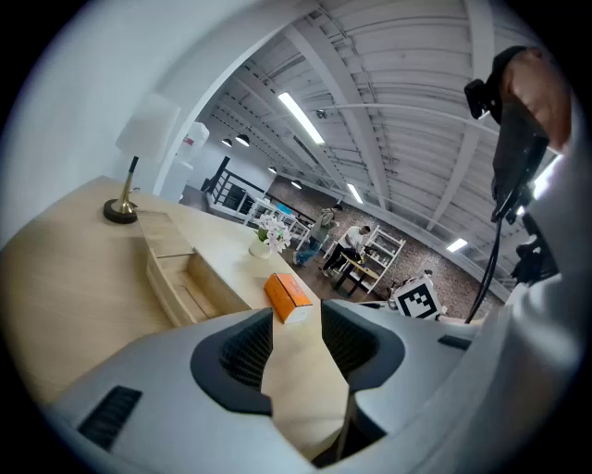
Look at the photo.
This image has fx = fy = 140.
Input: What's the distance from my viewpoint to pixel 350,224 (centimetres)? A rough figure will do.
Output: The camera is 474 centimeters from pixel 350,224.
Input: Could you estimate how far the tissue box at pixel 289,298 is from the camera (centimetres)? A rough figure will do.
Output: Roughly 38 centimeters.
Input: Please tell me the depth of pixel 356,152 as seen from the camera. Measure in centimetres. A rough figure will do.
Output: Looks like 286 centimeters.
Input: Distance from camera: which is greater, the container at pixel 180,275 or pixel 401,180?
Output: That's pixel 401,180.
